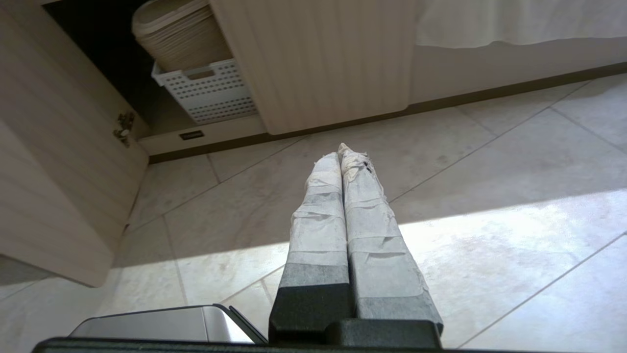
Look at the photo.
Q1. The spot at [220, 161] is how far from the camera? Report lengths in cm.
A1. Approx. 99.1 centimetres.

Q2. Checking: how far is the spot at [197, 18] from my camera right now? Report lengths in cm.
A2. Approx. 75.3 centimetres.

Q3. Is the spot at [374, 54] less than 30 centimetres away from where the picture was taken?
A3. No.

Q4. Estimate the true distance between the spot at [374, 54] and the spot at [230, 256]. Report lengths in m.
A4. Approx. 0.608 metres.

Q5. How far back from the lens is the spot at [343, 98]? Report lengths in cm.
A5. Approx. 84.2 centimetres.

